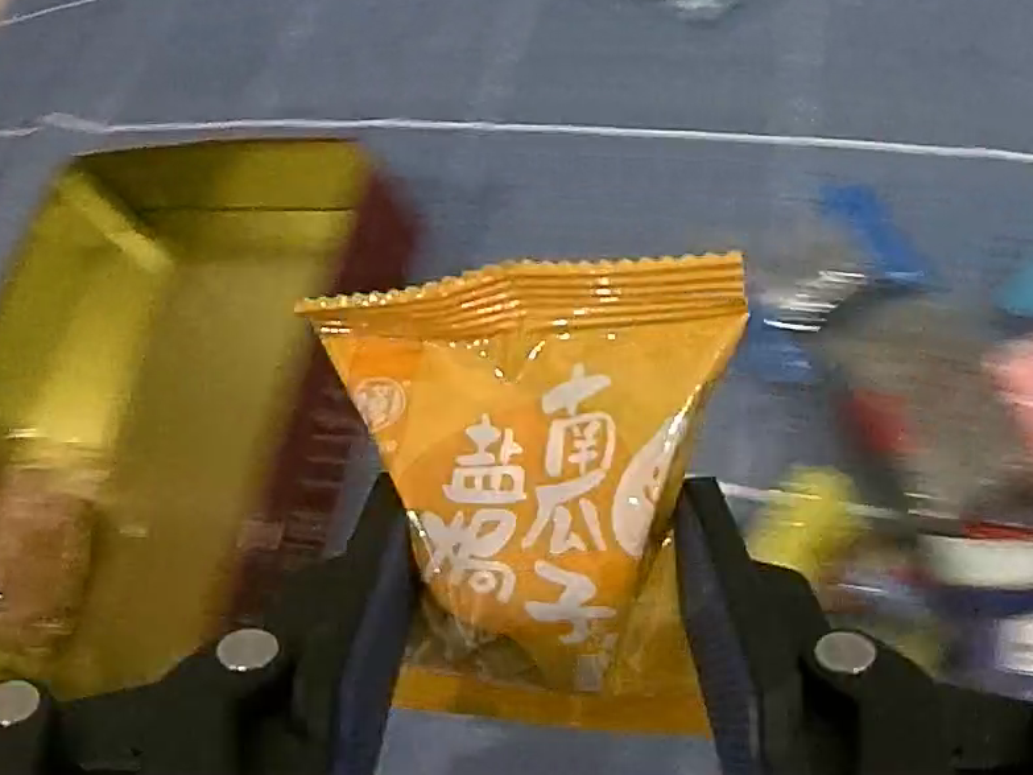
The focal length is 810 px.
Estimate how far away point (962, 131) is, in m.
0.260
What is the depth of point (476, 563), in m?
0.102
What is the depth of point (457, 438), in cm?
11.3
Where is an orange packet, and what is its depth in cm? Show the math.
Position in the image: (532, 402)
Endpoints: (521, 263), (539, 689)
Span in the image = √((539 − 521)² + (689 − 263)²) = 426 px
Actual span ≈ 6.2 cm
Depth = focal length × actual span / span in the image = 810 × 6.2 / 426 = 11.8 cm
